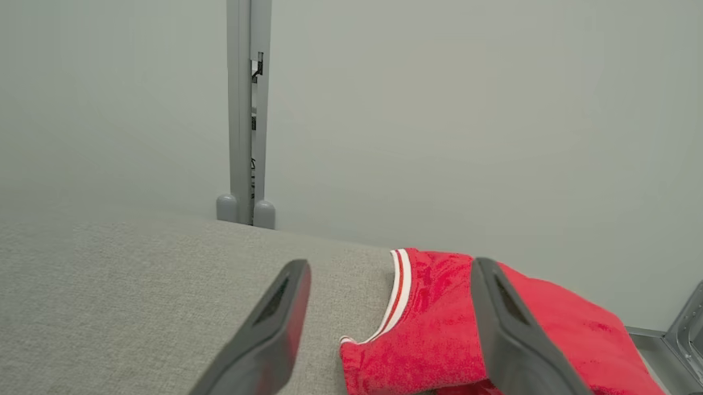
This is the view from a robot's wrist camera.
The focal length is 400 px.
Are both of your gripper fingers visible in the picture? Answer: Yes, both are visible.
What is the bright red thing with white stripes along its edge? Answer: A piece of clothing or fabric.
Find the depth of the spot at pixel x=147, y=265. No need to be exact. Answer: approx. 35 centimetres
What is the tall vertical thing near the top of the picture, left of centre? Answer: It is a grey frame post with a narrow gap, between two pale panels.
In terms of depth, which comes first from the camera: the spot at pixel x=237, y=109 or the garment at x=431, y=351? Answer: the garment at x=431, y=351
